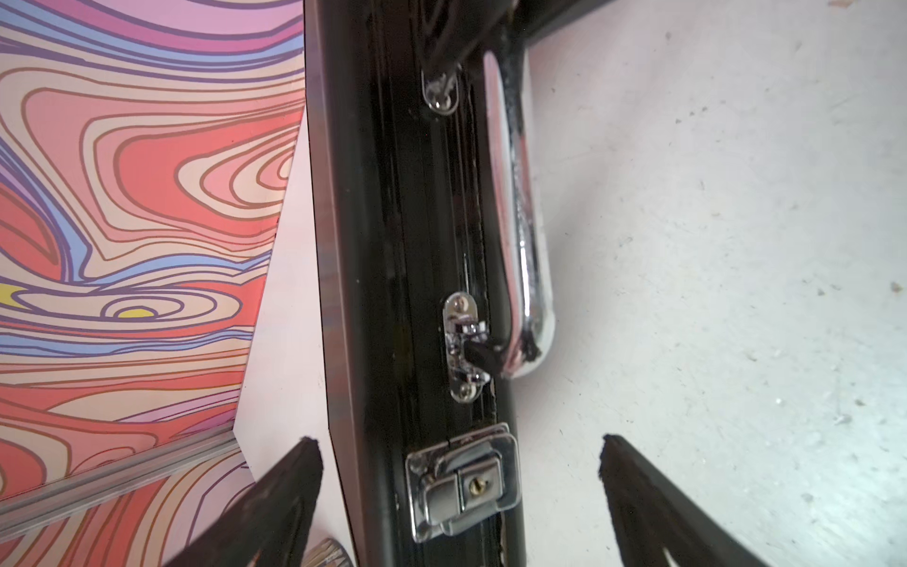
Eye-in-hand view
* **gripper move toward the chrome handle at (524, 251) (cm):** 1.7 to the right, then 5.9 up, then 0.8 forward
